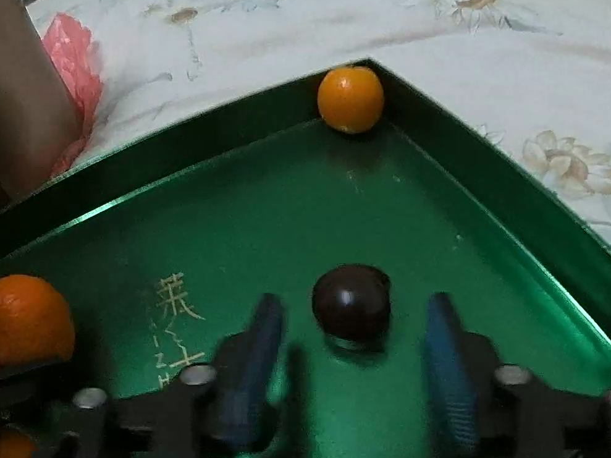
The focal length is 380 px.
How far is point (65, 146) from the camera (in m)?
0.24
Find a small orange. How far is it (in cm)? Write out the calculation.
Position in the image: (351, 98)
Edge pixels: (317, 101), (385, 101)
Apparent size = 385 - 317 = 68 px
True size ~ 3.8 cm
Distance = focal length * true size / apparent size = 380 * 3.8 / 68 = 21.2 cm
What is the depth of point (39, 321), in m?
0.10
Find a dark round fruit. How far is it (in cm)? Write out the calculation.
Position in the image: (351, 309)
Edge pixels: (312, 308), (390, 308)
Apparent size = 390 - 312 = 78 px
True size ~ 2.6 cm
Distance = focal length * true size / apparent size = 380 * 2.6 / 78 = 12.7 cm
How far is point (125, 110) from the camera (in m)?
0.26
